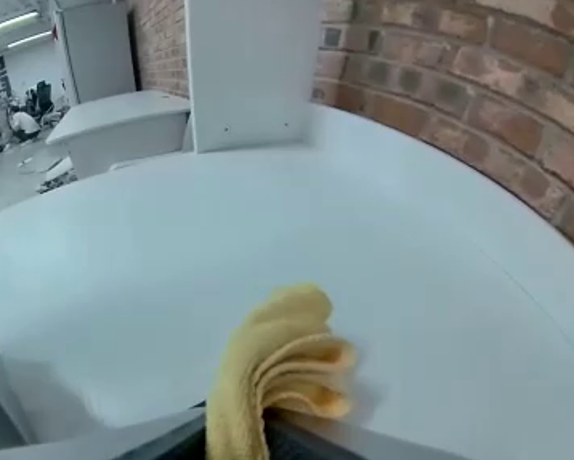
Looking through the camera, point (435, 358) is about 15.0 cm away.
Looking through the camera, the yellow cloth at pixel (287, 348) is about 9.5 cm away.
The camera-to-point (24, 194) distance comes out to 160.2 cm.
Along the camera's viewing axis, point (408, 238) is 27.3 cm out.
